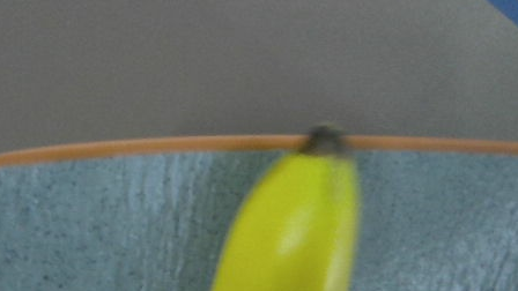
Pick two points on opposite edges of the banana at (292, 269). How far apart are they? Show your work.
Real span ≈ 3.6 cm
Edge pixels: (222, 252), (348, 283)
Span in the image = √((348 - 222)² + (283 - 252)²) = 130 px
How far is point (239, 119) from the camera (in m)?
0.22
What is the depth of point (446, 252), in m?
0.18
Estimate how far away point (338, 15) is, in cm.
22.5
